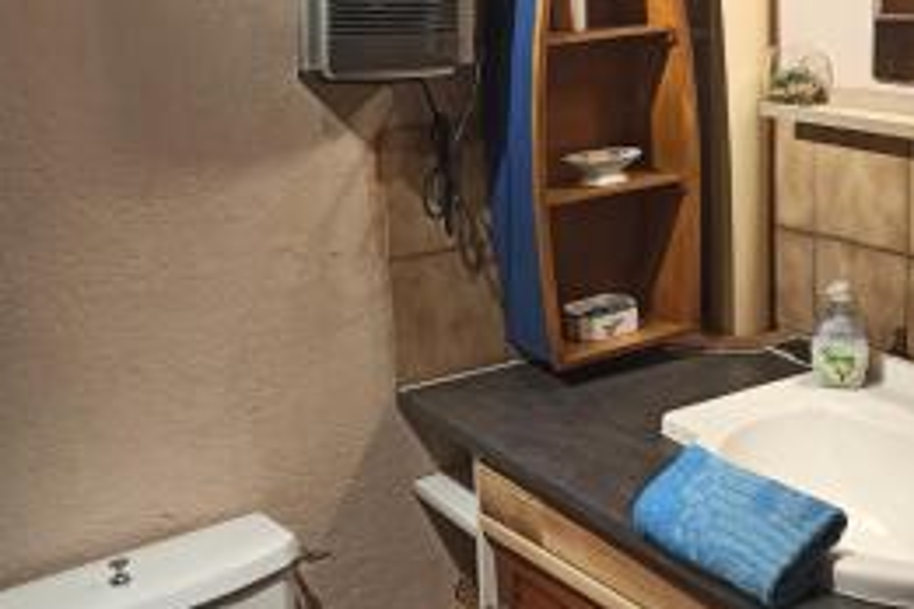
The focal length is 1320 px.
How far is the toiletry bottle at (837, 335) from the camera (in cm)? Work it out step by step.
Opposite edges: (841, 280), (841, 389)
Physical size ≈ 16.4 cm
Size in pixels = 389 − 280 = 109 px
Distance = focal length × physical size ÷ size in pixels = 1320 × 16.4 ÷ 109 = 198.6 cm
